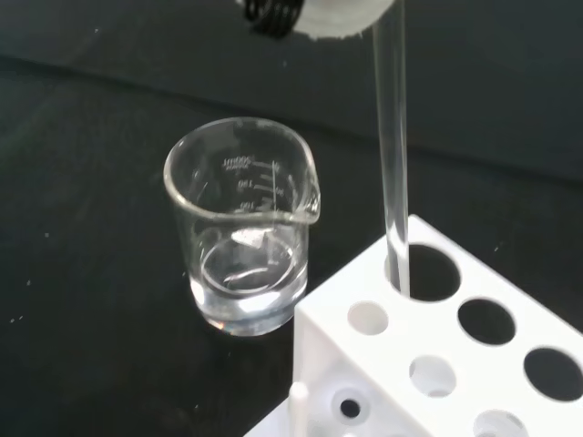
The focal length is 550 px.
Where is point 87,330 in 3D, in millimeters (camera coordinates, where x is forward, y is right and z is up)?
(309, -114, -61)

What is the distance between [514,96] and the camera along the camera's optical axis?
0.452m

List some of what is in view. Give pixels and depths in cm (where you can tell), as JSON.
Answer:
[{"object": "rack", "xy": [437, 360], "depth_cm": 20.3}, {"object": "beaker", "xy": [241, 228]}, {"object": "rod", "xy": [393, 164], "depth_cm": 18.9}]

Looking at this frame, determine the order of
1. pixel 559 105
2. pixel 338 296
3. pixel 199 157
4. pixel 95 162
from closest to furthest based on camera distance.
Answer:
1. pixel 338 296
2. pixel 199 157
3. pixel 95 162
4. pixel 559 105

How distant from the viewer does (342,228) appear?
35.9cm

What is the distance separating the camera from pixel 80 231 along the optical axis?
1.169ft

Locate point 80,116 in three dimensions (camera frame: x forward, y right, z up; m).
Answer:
(0.433, -0.165, 0.080)

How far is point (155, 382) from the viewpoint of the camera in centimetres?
28.9

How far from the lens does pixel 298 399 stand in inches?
8.39

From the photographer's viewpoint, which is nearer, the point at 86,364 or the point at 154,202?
the point at 86,364

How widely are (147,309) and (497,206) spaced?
0.767 ft

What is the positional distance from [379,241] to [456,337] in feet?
0.165

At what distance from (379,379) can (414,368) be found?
0.017m

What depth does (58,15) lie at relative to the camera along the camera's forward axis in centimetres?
53.2

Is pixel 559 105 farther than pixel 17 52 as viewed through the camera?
No

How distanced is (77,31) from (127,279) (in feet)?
0.958

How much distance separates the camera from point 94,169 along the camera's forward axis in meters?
0.393

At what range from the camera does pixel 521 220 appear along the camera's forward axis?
36.4cm
